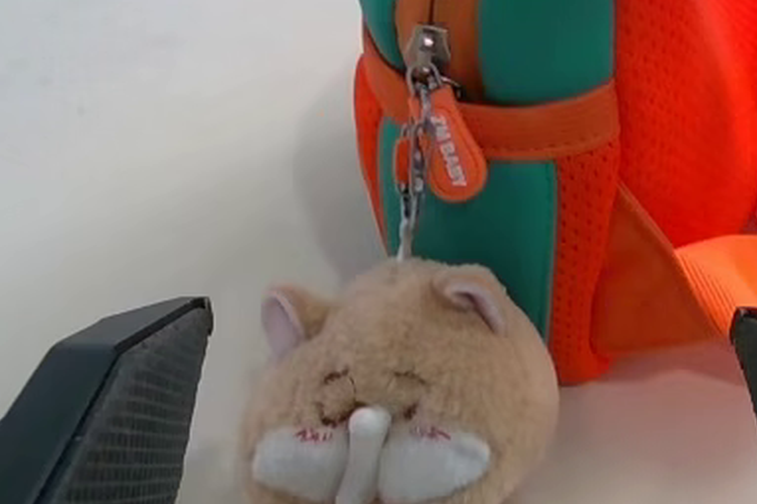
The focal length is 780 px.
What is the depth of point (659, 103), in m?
0.17
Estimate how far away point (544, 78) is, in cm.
15.3
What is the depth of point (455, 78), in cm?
16.0
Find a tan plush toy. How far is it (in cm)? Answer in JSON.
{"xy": [404, 408], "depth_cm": 14.2}
